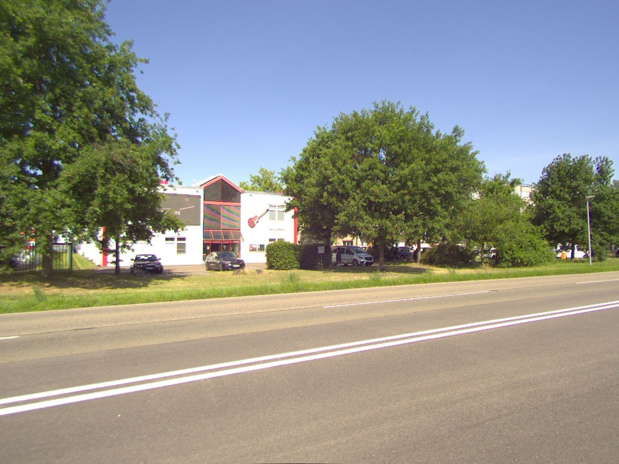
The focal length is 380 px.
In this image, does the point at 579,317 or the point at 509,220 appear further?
the point at 509,220

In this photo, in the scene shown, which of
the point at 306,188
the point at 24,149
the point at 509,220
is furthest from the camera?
the point at 509,220

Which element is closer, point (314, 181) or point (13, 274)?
point (13, 274)

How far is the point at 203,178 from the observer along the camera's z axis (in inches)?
1675

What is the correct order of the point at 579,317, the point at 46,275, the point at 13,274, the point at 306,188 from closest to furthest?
the point at 579,317, the point at 46,275, the point at 13,274, the point at 306,188

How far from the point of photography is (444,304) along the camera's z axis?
8.90 metres

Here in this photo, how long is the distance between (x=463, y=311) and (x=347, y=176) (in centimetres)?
1584

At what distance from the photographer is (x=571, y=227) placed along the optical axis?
38.9m

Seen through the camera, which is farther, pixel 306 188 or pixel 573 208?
pixel 573 208

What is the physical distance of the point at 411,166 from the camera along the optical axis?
21887 millimetres

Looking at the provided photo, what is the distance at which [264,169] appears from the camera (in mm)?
64434

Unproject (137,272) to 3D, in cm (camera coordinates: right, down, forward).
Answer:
(-1061, 242, 2308)

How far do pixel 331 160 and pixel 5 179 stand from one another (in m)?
16.3

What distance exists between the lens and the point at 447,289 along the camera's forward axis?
11737 mm

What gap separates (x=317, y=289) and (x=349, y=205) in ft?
36.8

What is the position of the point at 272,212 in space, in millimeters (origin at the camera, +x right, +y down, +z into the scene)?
(-4206, -2153, 43386)

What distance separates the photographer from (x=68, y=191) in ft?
46.2

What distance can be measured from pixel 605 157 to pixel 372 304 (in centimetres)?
4259

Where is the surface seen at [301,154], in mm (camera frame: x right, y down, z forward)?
(-664, -5997, 30880)

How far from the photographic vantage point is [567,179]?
38036mm

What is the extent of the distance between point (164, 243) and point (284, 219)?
13650 mm

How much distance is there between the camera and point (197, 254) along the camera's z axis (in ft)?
126

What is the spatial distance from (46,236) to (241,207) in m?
28.3
